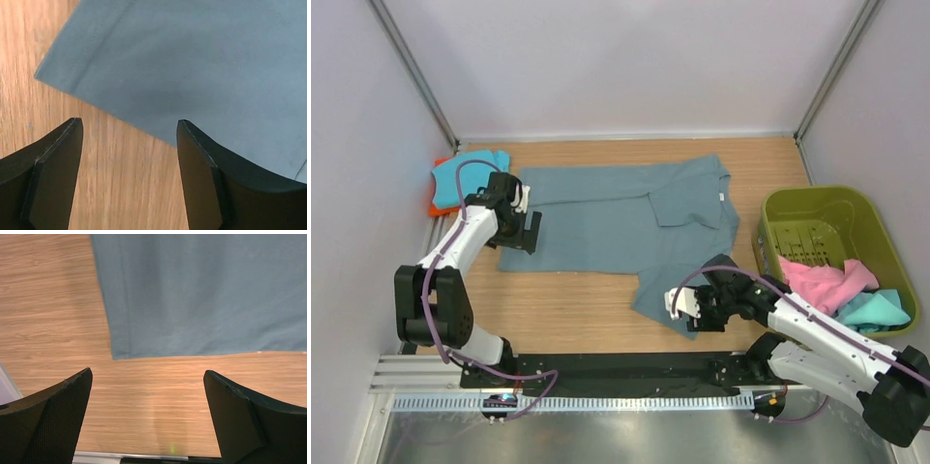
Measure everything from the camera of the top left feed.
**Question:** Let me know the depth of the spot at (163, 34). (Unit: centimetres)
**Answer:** 17.1 centimetres

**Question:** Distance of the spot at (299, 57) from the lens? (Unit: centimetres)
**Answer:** 19.6 centimetres

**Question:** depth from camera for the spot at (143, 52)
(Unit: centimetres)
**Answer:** 17.4 centimetres

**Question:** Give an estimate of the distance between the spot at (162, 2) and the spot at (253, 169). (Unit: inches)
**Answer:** 4.4 inches

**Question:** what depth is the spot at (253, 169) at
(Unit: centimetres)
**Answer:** 8.8 centimetres

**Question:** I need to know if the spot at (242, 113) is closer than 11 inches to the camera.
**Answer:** Yes

